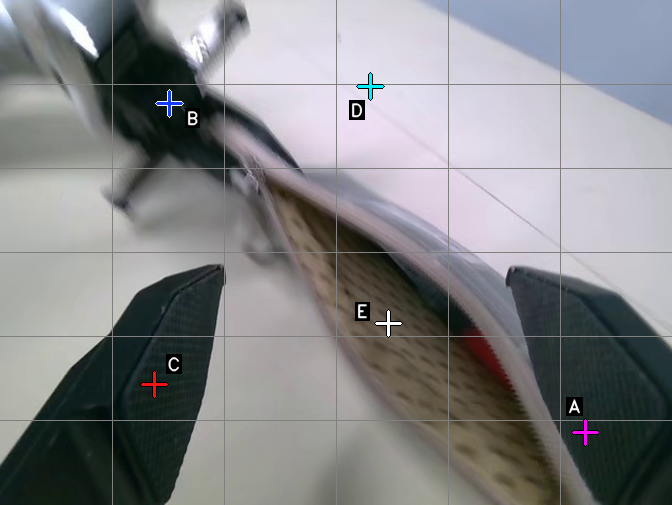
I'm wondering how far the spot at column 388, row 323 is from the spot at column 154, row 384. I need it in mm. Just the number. 131
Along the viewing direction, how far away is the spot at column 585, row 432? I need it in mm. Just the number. 71
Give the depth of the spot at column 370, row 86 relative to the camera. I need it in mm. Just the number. 454
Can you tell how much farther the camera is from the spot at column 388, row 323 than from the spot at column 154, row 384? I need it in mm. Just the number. 120
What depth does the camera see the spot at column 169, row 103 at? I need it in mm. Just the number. 185
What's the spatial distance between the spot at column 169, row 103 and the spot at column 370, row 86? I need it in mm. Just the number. 314
